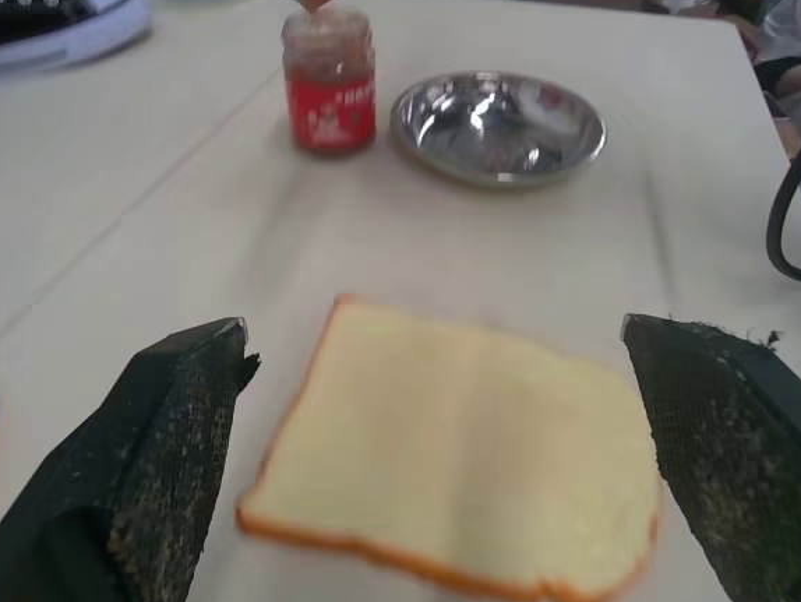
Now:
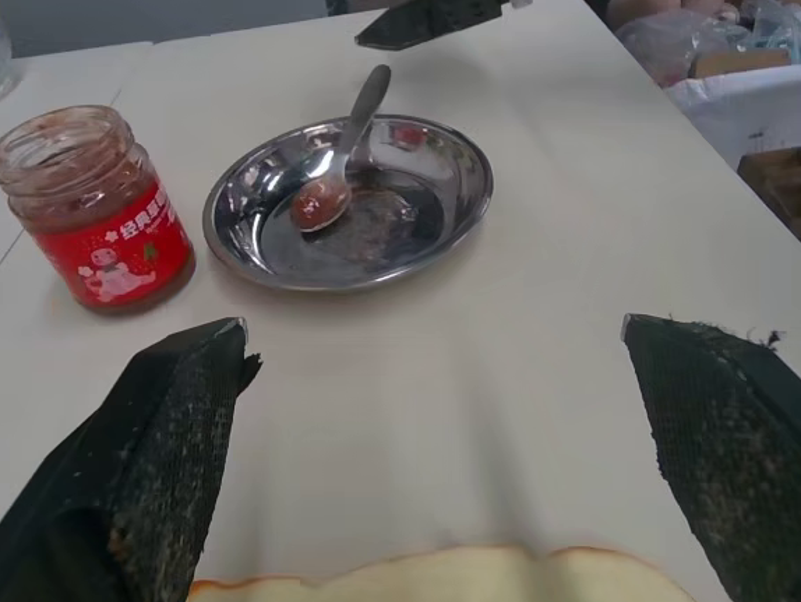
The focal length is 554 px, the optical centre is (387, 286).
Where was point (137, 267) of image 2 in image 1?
[344, 125]
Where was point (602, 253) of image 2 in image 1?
[667, 217]
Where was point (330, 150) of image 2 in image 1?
[492, 94]
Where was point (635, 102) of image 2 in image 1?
[746, 130]
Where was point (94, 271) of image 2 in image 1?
[318, 118]
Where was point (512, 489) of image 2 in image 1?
[546, 319]
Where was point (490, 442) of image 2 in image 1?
[541, 293]
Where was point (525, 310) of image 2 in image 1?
[595, 233]
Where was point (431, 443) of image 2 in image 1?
[502, 282]
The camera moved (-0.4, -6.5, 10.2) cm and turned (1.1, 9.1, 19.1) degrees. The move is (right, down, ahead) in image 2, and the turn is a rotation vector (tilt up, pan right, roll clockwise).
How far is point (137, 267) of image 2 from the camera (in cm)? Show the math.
Match in image 1: (344, 125)
Lens distortion: small
With the camera's turn undone = (344, 125) rotated by (-1.1, -9.1, -19.1) degrees = (205, 170)
Parallax in y = 170 - 267 = -97 px
Pixels from centre = 170 - 286 = -116 px
Depth = (focal length * move down - pixels from centre * move ahead) / parallax = (554 * (-6.5) - (-116) * 10.2) / (-97) = (-3601 - (-1183.2)) / (-97) = -2417.8 / (-97) = 24.9 cm
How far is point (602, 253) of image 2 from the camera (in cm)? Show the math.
Match in image 1: (667, 217)
Lens distortion: small
With the camera's turn undone = (667, 217) rotated by (-1.1, -9.1, -19.1) degrees = (532, 163)
Parallax in y = 163 - 253 = -90 px
Pixels from centre = 163 - 286 = -123 px
Depth = (focal length * move down - pixels from centre * move ahead) / parallax = (554 * (-6.5) - (-123) * 10.2) / (-90) = (-3601 - (-1254.6)) / (-90) = -2346.4 / (-90) = 26.1 cm
